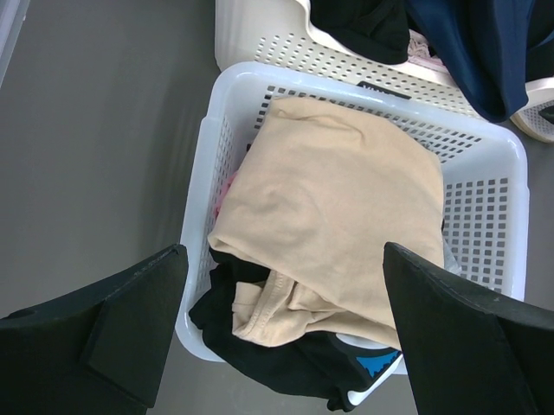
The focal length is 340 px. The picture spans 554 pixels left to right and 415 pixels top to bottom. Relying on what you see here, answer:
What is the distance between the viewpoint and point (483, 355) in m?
0.07

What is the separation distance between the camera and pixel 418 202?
34.9 cm

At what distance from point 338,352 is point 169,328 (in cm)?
19.1

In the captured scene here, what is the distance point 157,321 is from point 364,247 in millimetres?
234

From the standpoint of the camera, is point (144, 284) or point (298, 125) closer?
point (144, 284)

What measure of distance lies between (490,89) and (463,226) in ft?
0.67

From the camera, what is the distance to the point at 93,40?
1.250ft

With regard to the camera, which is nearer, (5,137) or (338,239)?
(338,239)

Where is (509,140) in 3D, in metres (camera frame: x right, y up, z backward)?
(0.252, 0.075, -0.370)

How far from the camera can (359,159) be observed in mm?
338

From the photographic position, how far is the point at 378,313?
300mm

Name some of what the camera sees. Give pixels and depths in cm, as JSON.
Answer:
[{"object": "white basket", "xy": [510, 226], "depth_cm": 36.7}, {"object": "folded tan cloth", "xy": [338, 199], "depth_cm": 31.7}]

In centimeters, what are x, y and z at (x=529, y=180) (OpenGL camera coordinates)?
(37.5, 4.2, -50.6)

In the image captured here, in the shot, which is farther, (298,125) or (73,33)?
(73,33)

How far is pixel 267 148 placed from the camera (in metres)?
0.32

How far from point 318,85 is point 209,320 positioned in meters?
0.23

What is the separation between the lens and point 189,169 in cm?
39.2

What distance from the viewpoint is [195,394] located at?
371mm
